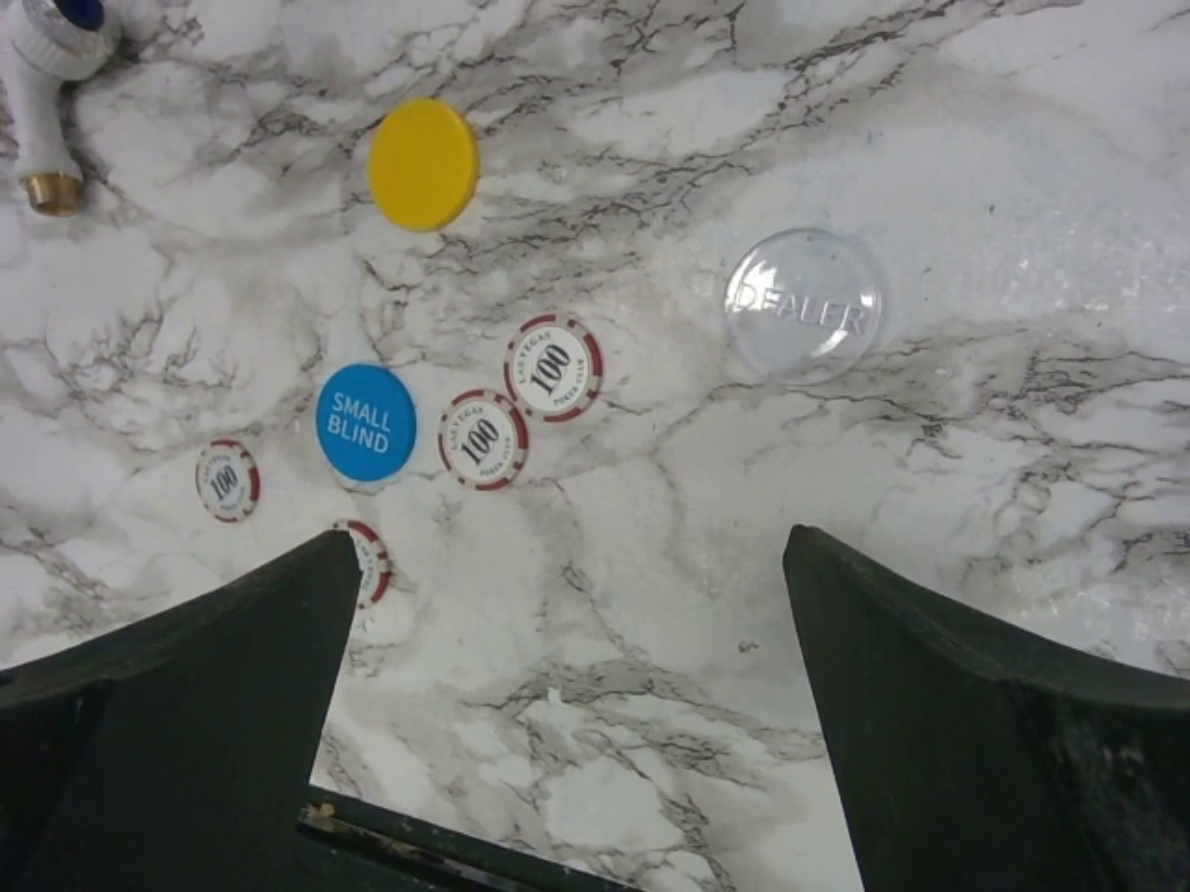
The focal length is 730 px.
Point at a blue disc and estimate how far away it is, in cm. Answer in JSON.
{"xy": [365, 419], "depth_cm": 30.9}
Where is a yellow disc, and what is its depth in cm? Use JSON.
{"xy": [423, 162], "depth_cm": 28.6}
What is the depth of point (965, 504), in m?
0.227
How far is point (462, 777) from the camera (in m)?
0.315
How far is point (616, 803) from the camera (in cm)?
28.7
